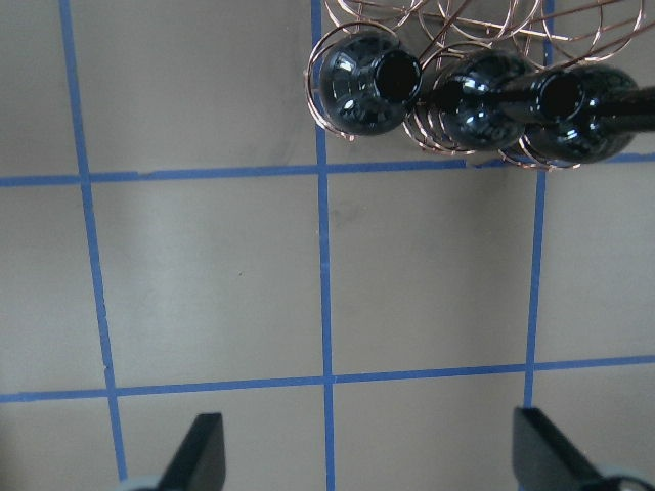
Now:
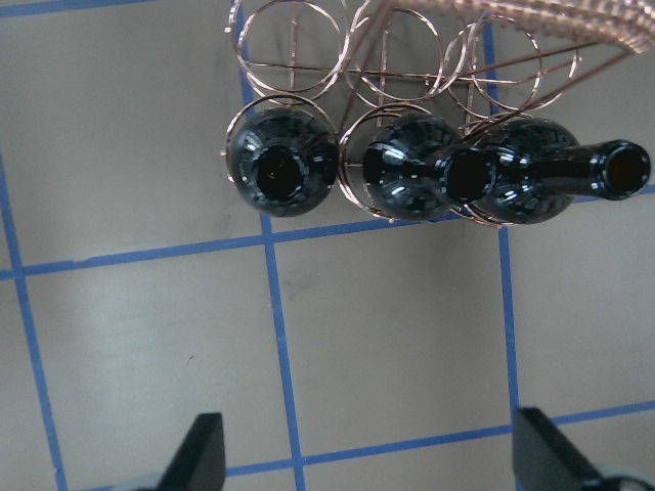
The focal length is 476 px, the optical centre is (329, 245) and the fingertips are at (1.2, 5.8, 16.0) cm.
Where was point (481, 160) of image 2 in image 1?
[573, 81]
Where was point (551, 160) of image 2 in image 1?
[617, 101]
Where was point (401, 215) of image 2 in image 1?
[467, 144]
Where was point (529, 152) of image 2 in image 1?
[596, 95]
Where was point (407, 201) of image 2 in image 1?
[480, 128]
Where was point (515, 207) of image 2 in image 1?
[573, 146]
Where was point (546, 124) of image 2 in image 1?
[611, 69]
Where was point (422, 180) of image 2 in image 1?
[501, 107]
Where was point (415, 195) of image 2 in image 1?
[491, 121]
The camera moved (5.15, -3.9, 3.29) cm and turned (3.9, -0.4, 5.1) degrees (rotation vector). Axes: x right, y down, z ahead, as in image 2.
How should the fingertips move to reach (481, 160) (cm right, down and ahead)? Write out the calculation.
Same point in image 1: (573, 81)
Lens distortion: small
Without the rotation = (573, 81) rotated by (-3.9, 0.4, -5.1) degrees = (558, 95)
Parallax in x = 558 − 481 = 77 px
Pixels from centre = 558 − 329 = 229 px
Depth = (focal length × move right − pixels from centre × move ahead) / parallax = (476 × 5.15 − 229 × 3.29) / 77 = (2451.4 − 753.41) / 77 = 1697.99 / 77 = 22.1 cm
Right of the camera = (x − centre x) × depth / focal length = (481 − 329) × 22.1 / 476 = 7.1 cm
Down from the camera = (y − centre y) × depth / focal length = (160 − 245) × 22.1 / 476 = -3.9 cm
Offset = (right, down, depth) − fingertips = (7.1, -3.9, 22.1) − (1.2, 5.8, 16.0) = (5.9, -9.7, 6.1) cm
If I closed now, would that point be between the fingertips? no
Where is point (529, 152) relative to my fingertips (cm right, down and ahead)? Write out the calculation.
Same point in image 1: (596, 95)
Lens distortion: small
Without the rotation = (596, 95) rotated by (-3.9, 0.4, -5.1) degrees = (582, 107)
Parallax in x = 582 − 529 = 53 px
Pixels from centre = 582 − 329 = 253 px
Depth = (focal length × move right − pixels from centre × move ahead) / parallax = (476 × 5.15 − 253 × 3.29) / 53 = (2451.4 − 832.37) / 53 = 1619.03 / 53 = 30.5 cm
Right of the camera = (x − centre x) × depth / focal length = (529 − 329) × 30.5 / 476 = 12.8 cm
Down from the camera = (y − centre y) × depth / focal length = (152 − 245) × 30.5 / 476 = -6.0 cm
Offset = (right, down, depth) − fingertips = (12.8, -6.0, 30.5) − (1.2, 5.8, 16.0) = (11.6, -11.8, 14.5) cm
If I closed now, would that point be between the fingertips? no
